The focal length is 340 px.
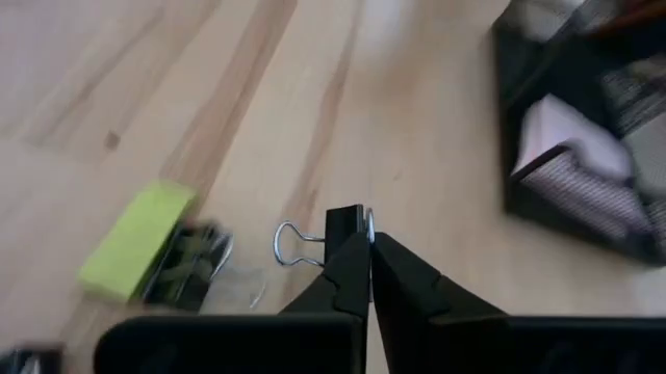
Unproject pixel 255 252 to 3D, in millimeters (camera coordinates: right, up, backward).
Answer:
(-34, -27, -143)

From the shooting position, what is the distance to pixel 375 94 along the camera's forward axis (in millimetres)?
214

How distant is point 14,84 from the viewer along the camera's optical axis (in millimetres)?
153

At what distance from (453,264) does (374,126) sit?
0.089m

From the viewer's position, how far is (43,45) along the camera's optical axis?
0.549ft

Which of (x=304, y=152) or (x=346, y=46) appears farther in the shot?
(x=346, y=46)

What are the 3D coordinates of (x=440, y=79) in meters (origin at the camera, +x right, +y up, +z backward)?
(0.076, 0.079, -0.241)

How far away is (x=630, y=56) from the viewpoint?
0.726 ft

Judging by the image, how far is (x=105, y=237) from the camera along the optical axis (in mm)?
130

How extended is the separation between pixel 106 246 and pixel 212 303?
0.045 metres

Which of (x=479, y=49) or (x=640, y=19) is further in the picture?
(x=479, y=49)

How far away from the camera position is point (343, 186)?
17.2cm

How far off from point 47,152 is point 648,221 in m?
0.317

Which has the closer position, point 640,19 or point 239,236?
point 239,236

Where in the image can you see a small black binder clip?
[346, 224]

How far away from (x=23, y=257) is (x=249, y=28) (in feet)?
0.554

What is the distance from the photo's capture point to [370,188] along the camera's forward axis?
176 mm

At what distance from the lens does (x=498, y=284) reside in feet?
0.548
